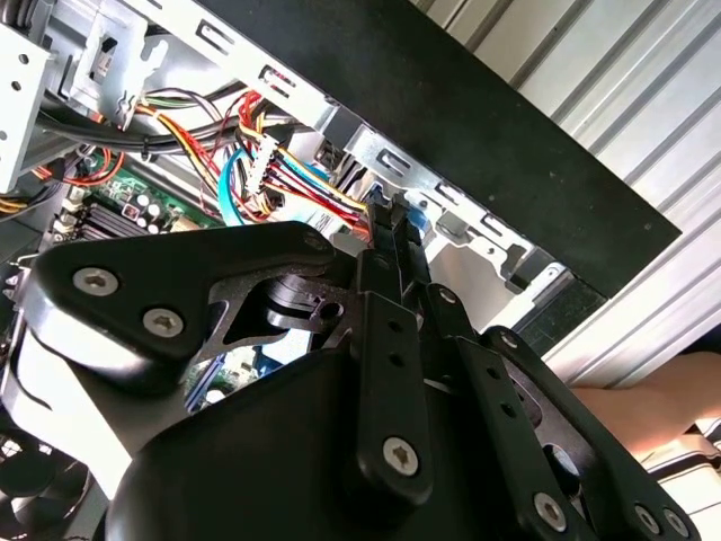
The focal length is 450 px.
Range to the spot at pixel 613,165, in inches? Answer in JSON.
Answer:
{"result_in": 12.9}
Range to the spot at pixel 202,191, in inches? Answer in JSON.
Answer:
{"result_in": 13.0}
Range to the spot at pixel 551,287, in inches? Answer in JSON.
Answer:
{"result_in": 7.1}
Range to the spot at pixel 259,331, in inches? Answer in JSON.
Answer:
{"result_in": 4.6}
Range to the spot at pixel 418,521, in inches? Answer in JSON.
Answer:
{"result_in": 2.6}
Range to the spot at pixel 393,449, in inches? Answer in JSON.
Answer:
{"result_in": 2.6}
